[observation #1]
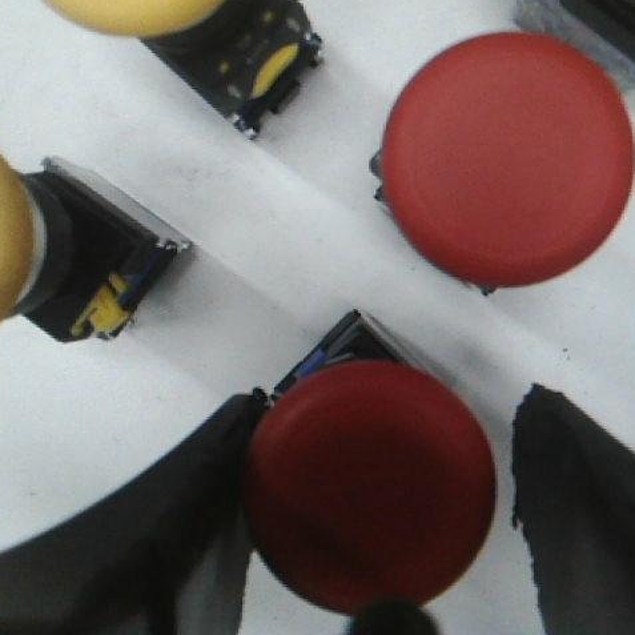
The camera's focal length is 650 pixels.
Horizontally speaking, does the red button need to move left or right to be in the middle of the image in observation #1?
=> left
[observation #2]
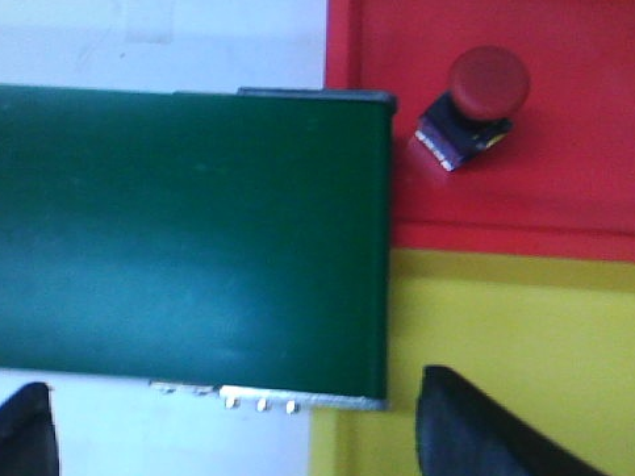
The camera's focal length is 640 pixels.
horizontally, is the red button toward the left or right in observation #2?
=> right
